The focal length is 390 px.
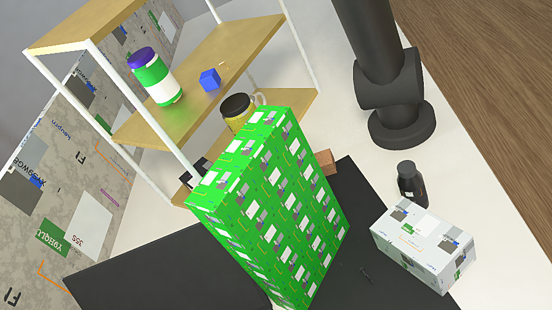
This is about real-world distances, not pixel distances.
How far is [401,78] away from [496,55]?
1.36 m

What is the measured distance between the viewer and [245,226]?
1.663ft

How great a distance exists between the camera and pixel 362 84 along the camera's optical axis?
0.74m

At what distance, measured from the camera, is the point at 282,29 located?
1.45 meters

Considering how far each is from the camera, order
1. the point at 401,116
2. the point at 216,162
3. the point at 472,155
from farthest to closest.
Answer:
the point at 401,116
the point at 472,155
the point at 216,162

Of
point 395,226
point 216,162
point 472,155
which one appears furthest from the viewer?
point 472,155

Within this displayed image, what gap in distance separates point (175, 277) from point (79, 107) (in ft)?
1.29

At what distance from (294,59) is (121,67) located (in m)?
0.56

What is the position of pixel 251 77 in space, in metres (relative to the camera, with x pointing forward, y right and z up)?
(1.173, -0.072, 0.232)

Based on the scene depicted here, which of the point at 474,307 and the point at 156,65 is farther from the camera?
the point at 156,65

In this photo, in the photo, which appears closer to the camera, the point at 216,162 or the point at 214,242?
the point at 216,162

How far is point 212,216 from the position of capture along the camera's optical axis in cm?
47.5

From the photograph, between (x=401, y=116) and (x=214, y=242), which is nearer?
(x=214, y=242)

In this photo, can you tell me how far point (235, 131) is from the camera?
907 mm

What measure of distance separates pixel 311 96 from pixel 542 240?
81.3 cm

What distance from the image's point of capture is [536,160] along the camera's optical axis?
1.35 metres

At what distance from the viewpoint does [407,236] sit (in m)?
0.60

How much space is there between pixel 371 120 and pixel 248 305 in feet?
1.50

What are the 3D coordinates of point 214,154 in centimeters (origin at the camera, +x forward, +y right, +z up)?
(105.3, -16.5, 0.2)

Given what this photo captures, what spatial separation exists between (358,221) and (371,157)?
0.537 feet

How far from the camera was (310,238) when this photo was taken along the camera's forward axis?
24.89 inches

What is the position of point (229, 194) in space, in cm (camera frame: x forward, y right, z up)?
(47.7, -5.6, -4.7)

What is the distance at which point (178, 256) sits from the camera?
0.65m
